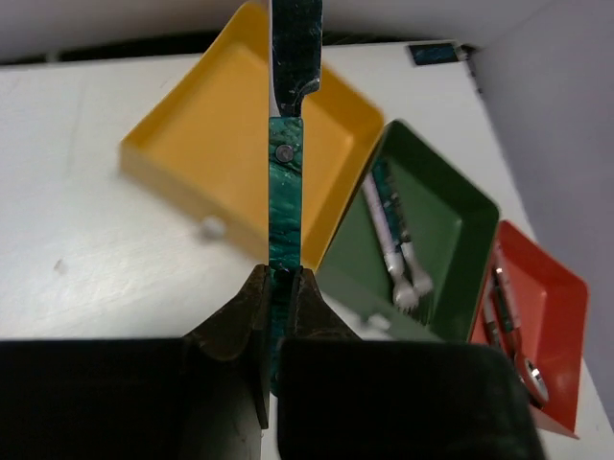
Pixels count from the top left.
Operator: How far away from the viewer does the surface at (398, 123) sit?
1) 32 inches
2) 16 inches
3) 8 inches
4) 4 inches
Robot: 2
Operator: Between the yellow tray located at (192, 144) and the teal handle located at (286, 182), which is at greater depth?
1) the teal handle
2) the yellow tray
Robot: 2
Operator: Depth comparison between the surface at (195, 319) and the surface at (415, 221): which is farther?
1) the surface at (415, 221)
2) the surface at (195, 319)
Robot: 1
